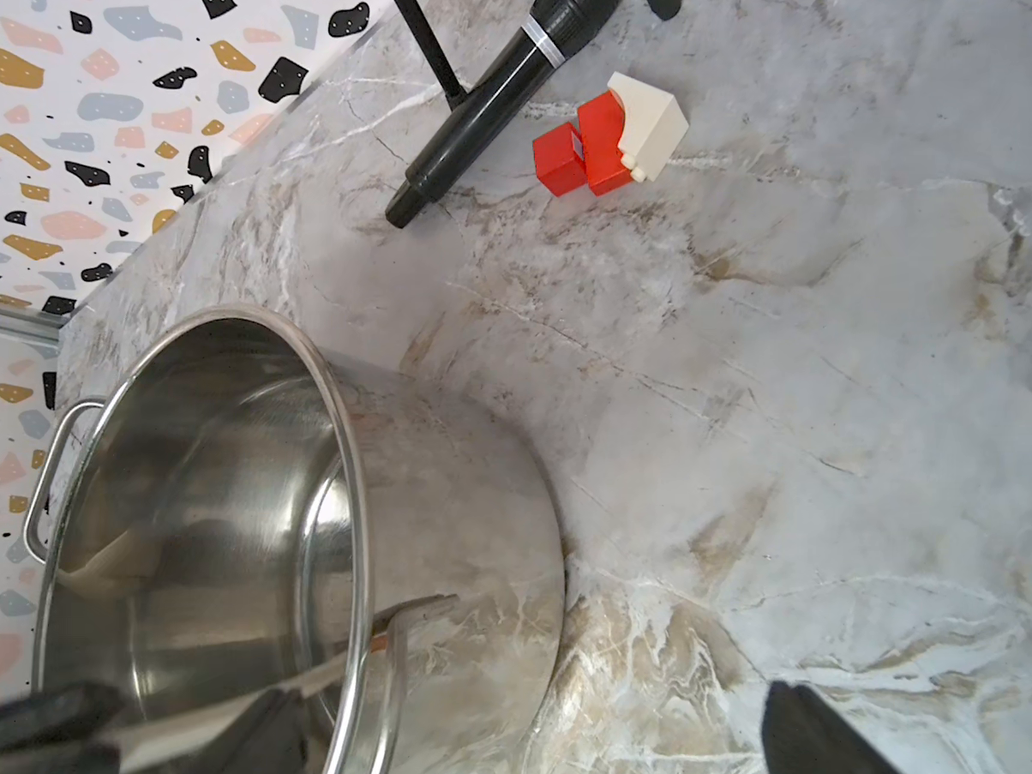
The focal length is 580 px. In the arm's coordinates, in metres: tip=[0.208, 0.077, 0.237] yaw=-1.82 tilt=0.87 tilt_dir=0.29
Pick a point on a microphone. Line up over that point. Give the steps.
Microphone: pixel (572, 10)
Going straight down, the gripper lands at: (785, 606)
Offset right in the picture ~ -0.092 m
Offset up in the picture ~ 0.347 m
Picture right, in the arm's axes = (cos(yaw), sin(yaw)) = (cos(-1.82), sin(-1.82)) = (-0.247, -0.969)
Picture up, in the arm's axes = (-sin(yaw), cos(yaw)) = (0.969, -0.247)
Move = offset right * picture right + offset up * picture up = -0.092 * (-0.247, -0.969) + 0.347 * (0.969, -0.247) = (0.359, 0.003) m
Goal = tip + move = (0.208, 0.077) + (0.359, 0.003) = (0.567, 0.080) m
Length of the move = sqrt(0.359**2 + 0.003**2) = 0.359 m
Already lined up (within 0.02 m)? 0.359 >= 0.02, so no
